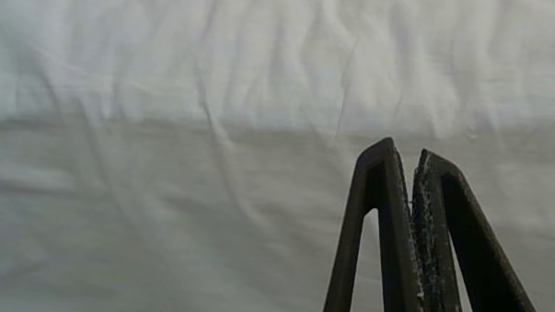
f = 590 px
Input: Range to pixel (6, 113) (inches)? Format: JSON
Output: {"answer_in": 14.8}
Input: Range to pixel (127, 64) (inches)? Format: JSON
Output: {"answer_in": 14.1}
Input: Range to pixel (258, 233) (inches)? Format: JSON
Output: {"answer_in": 14.2}
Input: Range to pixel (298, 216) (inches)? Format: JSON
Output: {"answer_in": 13.7}
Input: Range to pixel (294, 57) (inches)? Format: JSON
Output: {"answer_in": 13.3}
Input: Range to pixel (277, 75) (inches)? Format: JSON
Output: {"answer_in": 13.2}
